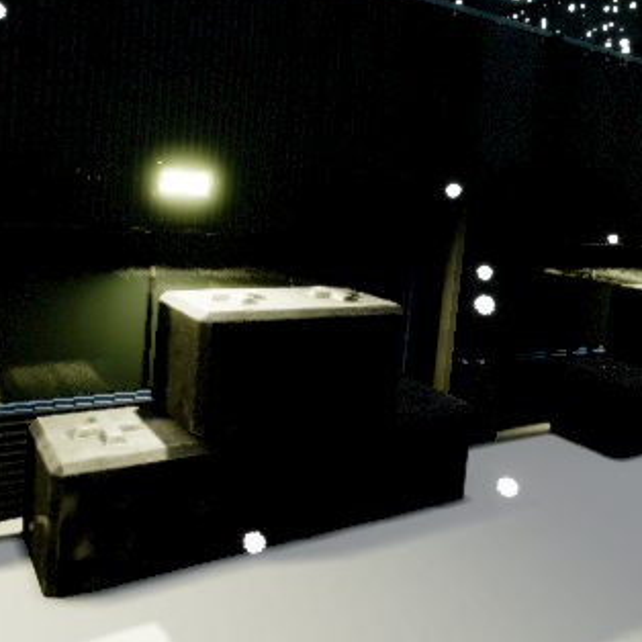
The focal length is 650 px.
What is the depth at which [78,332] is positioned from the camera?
559 cm

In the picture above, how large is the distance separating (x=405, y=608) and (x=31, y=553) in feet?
9.01

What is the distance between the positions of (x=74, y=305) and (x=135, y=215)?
93 cm

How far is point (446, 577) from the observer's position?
215 inches

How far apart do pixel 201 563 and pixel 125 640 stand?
0.95 meters

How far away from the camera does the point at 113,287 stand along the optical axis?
5670 mm

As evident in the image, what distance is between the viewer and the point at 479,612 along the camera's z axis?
16.7 ft

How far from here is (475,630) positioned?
490 cm

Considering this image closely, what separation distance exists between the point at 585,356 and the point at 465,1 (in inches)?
473

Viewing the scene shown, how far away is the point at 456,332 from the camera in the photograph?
25.4ft

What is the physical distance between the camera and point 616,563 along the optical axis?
6.00 meters

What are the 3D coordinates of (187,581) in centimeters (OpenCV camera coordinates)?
(-100, 185, 504)

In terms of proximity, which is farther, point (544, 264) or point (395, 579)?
point (544, 264)

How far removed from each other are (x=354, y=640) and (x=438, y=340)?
154 inches

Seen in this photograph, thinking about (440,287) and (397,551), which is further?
(440,287)

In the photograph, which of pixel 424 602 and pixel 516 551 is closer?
pixel 424 602

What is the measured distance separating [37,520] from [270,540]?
181 cm

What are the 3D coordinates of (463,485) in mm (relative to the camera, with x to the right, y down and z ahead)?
(1363, 1543, 6780)

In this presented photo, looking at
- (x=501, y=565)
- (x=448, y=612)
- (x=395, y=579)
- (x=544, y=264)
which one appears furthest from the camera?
(x=544, y=264)

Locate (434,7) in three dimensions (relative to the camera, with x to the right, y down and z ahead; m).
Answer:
(1.19, -3.34, 6.58)

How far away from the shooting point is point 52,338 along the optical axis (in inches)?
216

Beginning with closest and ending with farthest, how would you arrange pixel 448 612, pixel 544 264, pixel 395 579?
pixel 448 612, pixel 395 579, pixel 544 264

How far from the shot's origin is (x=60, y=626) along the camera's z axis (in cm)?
442
